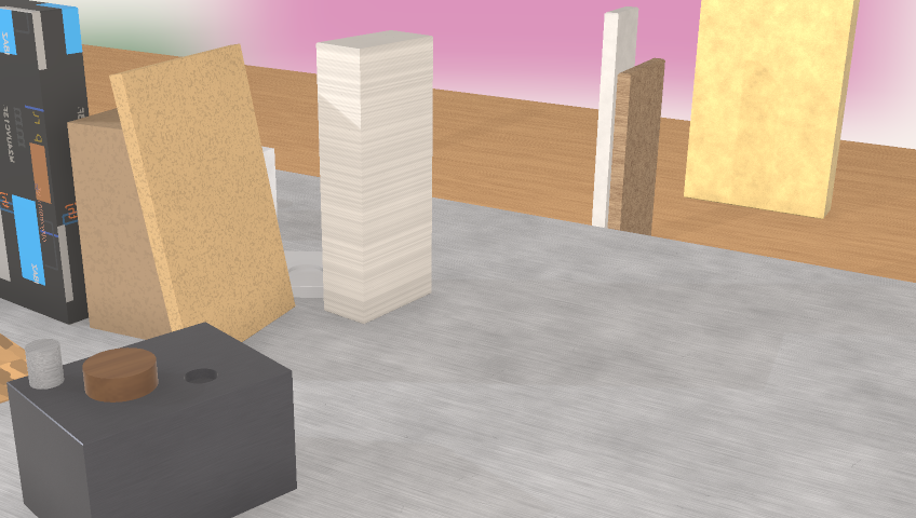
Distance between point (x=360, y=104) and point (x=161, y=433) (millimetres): 321
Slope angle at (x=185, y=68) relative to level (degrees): 79
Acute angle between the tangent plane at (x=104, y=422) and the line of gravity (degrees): 90
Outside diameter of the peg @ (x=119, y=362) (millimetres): 38
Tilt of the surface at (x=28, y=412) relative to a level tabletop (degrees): 90
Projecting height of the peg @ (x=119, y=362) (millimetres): 14
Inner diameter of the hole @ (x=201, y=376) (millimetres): 18
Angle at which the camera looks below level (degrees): 20
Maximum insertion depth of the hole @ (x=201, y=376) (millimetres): 6
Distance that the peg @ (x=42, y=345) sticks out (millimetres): 21
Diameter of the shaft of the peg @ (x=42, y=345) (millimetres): 18
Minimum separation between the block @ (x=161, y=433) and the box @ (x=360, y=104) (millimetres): 189
